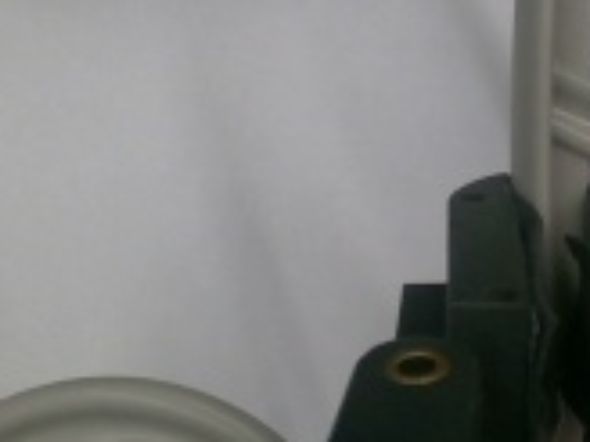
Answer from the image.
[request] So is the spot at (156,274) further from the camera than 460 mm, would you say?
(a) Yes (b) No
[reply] b
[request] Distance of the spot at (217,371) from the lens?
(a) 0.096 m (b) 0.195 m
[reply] b
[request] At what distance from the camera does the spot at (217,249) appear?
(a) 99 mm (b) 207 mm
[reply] b
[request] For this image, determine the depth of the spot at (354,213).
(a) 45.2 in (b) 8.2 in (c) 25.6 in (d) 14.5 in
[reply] b
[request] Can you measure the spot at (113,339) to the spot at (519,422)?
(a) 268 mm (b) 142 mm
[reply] b
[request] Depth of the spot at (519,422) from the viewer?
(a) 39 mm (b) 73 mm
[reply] b
